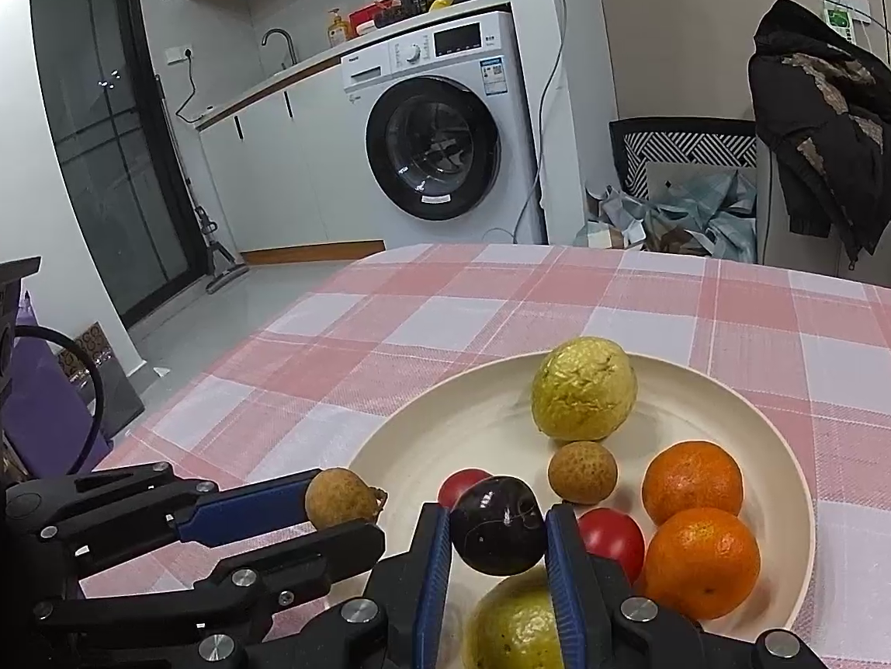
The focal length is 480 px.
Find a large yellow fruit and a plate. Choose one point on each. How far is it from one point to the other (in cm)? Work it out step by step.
Large yellow fruit: pixel (583, 395), depth ≈ 21.1 cm
Plate: pixel (475, 419), depth ≈ 25.6 cm
Gap in the image plane ≈ 5.1 cm
Depth gap = 25.6 - 21.1 = 4.5 cm
Distance = sqrt(gap in the image plane^2 + depth gap^2) = sqrt(5.1^2 + 4.5^2) = 6.8 cm
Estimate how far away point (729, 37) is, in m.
1.183
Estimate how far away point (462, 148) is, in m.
1.480
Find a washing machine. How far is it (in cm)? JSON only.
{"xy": [436, 96], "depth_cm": 122.9}
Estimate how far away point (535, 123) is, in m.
1.236
